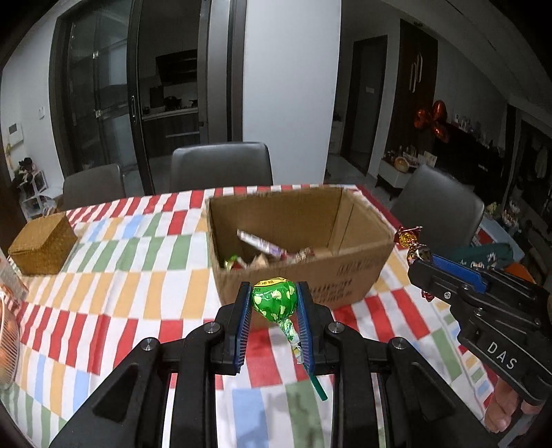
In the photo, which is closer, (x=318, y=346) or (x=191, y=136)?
(x=318, y=346)

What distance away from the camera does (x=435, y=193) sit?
0.657 m

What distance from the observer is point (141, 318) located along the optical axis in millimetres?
290

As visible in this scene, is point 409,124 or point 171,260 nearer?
point 171,260

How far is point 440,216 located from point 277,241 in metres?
0.699

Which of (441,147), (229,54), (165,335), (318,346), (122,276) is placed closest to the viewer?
(318,346)

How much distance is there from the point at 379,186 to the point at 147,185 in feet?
8.541

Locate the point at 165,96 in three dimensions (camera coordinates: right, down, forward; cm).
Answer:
(-178.2, -227.8, 261.8)

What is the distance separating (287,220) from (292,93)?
3.742 feet

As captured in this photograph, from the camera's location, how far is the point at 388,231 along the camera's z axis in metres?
0.264

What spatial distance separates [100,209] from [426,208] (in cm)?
122.0

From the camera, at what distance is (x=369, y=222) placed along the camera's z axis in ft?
0.996

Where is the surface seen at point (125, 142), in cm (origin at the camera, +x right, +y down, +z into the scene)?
(-124.8, -77.6, 133.8)

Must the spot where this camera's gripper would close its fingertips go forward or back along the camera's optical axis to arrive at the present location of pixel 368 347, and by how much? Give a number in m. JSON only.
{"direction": "back", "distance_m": 0.060}

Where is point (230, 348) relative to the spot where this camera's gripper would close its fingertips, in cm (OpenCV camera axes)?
(-1.7, 1.0, -5.7)

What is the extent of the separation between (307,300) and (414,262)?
8.6 centimetres

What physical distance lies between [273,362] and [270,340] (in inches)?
1.41

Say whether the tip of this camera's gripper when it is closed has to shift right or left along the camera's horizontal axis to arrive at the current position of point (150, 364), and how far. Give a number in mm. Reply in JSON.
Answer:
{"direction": "left", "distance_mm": 44}

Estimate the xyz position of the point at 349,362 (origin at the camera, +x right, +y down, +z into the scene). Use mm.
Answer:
(27, 45, 61)

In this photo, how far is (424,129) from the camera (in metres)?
1.913

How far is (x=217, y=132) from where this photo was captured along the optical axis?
1371 millimetres

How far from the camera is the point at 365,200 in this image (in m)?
0.640

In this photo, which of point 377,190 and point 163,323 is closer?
point 163,323

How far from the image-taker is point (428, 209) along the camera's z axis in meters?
0.687

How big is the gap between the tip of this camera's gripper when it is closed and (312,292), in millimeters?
139

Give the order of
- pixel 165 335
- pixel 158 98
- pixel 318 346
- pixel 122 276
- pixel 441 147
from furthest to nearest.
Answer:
pixel 158 98 > pixel 441 147 > pixel 122 276 > pixel 165 335 > pixel 318 346

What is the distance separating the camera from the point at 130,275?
1.170ft
